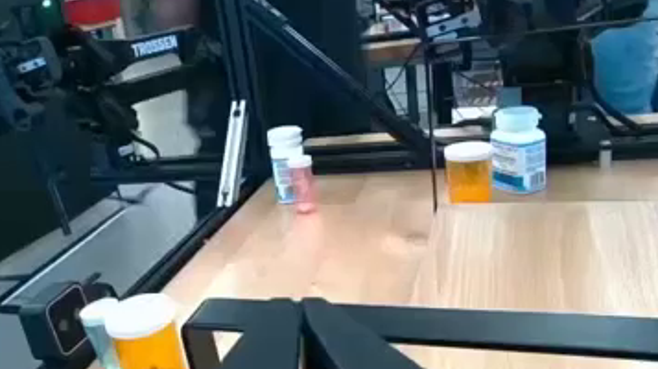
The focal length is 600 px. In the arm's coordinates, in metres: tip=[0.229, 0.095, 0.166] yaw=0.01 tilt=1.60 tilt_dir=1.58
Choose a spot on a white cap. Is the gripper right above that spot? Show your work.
White cap: at (139, 316)
Spot straight below the gripper: below the image
Error right in the image ≈ -0.104 m
Error up in the image ≈ 0.241 m
Image right, in the arm's axes = (cos(yaw), sin(yaw)) = (cos(0.01), sin(0.01)) = (1.000, 0.010)
Image up, in the arm's axes = (-sin(yaw), cos(yaw)) = (-0.010, 1.000)
Move = error right × image right + error up × image up = -0.104 × (1.000, 0.010) + 0.241 × (-0.010, 1.000) = (-0.106, 0.240) m
Target = tip + move = (0.229, 0.095) + (-0.106, 0.240) = (0.123, 0.335) m
Length of the move = √((-0.106)² + 0.240²) = 0.262 m
Lined up (within 0.02 m)? 0.262 ≥ 0.02, so no
